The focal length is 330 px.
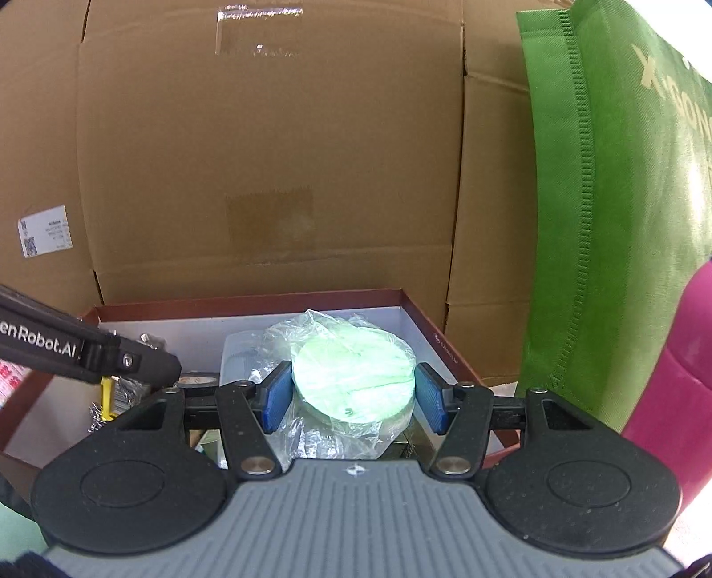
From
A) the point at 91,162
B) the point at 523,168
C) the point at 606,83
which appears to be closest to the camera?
the point at 606,83

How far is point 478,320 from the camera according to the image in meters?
0.27

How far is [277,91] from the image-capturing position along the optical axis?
17.8 cm

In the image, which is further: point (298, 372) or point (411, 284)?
point (411, 284)

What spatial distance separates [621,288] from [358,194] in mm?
176

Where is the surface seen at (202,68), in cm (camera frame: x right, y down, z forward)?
(-10.1, -14.7, 15.9)

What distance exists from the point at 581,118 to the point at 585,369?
15.6 centimetres

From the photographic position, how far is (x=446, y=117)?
20.3cm

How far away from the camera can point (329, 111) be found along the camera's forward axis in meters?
0.19

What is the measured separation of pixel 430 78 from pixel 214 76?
0.14m

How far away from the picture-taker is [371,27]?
0.552 ft

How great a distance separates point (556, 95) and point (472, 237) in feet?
0.41

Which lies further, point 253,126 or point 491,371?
point 491,371

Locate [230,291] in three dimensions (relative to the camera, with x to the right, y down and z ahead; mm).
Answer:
(-92, -3, 225)

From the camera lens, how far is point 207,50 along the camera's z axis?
0.15 meters

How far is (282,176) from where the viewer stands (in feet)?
0.66

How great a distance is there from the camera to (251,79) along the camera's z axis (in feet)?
0.56
